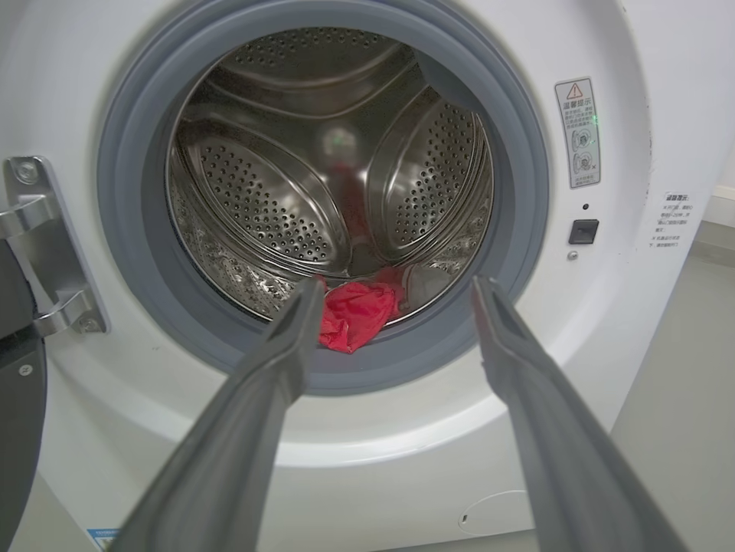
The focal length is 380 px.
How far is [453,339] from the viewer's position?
354 mm

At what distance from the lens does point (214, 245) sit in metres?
0.65

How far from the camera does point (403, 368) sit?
0.37 m

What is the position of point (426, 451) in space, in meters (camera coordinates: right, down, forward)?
(0.063, 0.188, 0.403)

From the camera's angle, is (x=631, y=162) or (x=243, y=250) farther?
(x=243, y=250)

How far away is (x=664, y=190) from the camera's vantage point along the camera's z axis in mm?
267

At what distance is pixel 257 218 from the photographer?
2.292 ft

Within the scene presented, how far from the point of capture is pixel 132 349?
1.129 feet

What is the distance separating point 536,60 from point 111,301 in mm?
369

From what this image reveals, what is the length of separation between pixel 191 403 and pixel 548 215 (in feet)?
1.21

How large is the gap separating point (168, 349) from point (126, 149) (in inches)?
6.79

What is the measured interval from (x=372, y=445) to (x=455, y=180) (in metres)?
0.47

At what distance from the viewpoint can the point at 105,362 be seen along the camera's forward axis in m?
0.35

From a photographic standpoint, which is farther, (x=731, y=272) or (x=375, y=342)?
(x=731, y=272)

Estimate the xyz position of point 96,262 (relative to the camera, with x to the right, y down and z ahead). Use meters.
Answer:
(-0.205, -0.010, 0.303)

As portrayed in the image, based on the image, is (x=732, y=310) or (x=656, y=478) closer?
(x=656, y=478)

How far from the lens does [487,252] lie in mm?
358

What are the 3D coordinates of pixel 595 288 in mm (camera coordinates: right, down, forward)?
(207, 12, 325)

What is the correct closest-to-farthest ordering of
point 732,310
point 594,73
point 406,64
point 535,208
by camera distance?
point 594,73 < point 535,208 < point 406,64 < point 732,310

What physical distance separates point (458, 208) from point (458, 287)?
336 mm

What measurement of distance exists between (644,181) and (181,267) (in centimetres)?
39.9

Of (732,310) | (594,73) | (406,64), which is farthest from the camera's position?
(732,310)

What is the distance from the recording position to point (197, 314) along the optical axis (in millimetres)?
344
